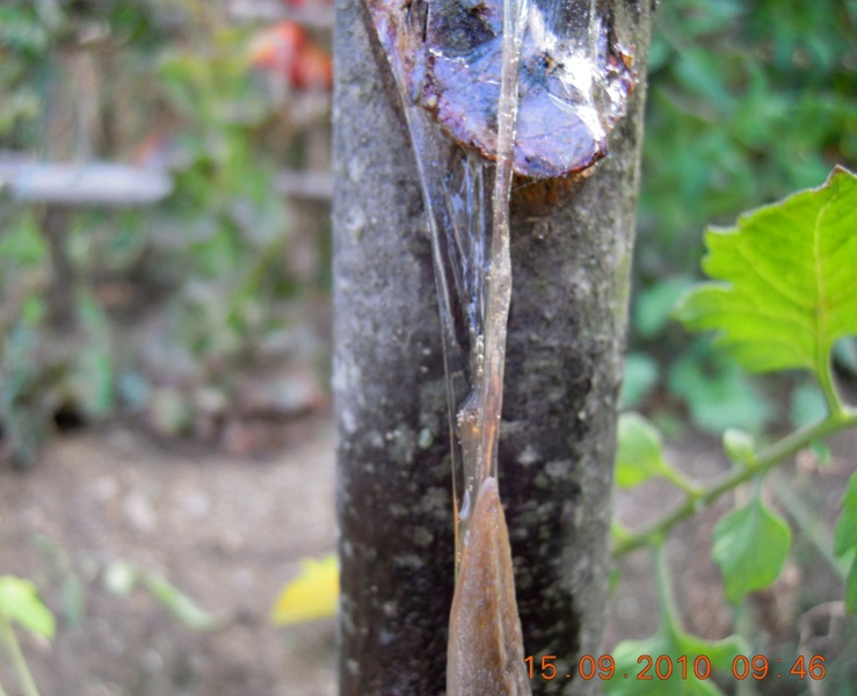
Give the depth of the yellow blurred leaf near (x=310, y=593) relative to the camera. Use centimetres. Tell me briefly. The depth of the yellow blurred leaf near (x=310, y=593) is 35.2 cm.
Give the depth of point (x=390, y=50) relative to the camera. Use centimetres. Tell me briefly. The depth of point (x=390, y=50) is 21.5 cm.
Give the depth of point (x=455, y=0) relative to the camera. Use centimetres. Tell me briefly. The depth of point (x=455, y=0) is 21.1 cm.
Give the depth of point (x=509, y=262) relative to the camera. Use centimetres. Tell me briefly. The depth of point (x=509, y=262) is 21.5 cm.
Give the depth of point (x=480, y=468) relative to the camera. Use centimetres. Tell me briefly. The depth of point (x=480, y=468) is 22.1 cm.
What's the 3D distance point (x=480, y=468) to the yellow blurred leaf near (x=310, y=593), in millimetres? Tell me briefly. Taking depth into account, point (x=480, y=468) and the yellow blurred leaf near (x=310, y=593) are 149 mm apart.
